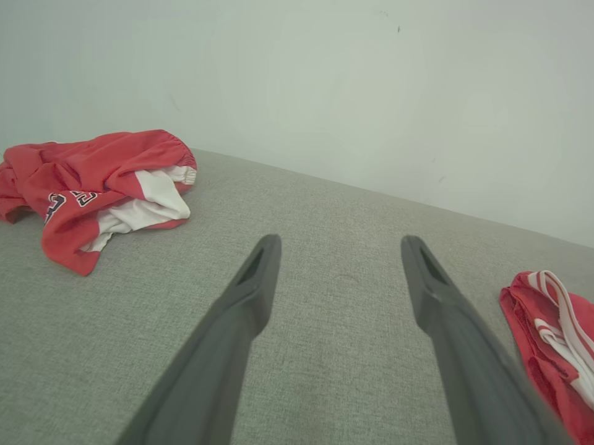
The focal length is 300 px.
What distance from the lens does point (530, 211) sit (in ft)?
2.014

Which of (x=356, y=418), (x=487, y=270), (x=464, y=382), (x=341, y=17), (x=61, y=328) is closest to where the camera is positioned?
(x=464, y=382)

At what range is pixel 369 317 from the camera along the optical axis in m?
0.236

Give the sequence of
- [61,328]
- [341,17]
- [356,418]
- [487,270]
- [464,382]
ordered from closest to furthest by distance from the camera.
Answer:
[464,382] → [356,418] → [61,328] → [487,270] → [341,17]

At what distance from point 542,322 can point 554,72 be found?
0.523 m

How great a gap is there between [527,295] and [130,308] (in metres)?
0.333

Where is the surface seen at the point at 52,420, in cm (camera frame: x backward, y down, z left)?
(-16.6, 10.8, 13.3)

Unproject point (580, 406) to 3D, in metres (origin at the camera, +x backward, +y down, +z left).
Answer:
(-0.182, 0.135, -0.205)

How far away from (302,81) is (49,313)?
52.8 centimetres

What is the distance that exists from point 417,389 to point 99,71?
780 millimetres

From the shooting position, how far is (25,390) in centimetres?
17.6

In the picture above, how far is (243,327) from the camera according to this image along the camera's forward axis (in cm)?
7.6

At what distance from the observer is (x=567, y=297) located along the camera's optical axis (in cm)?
21.6

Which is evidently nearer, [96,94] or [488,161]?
[488,161]

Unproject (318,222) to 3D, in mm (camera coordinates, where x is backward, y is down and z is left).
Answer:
(-344, 0, -27)

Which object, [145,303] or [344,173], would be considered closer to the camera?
[145,303]

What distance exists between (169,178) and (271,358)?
21.2 cm

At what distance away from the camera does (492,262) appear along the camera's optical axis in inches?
13.02

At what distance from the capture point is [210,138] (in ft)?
2.197

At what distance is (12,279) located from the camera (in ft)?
0.774

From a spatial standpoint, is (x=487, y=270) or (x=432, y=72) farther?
(x=432, y=72)

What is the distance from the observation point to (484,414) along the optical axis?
0.172 ft

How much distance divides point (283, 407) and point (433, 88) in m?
0.585
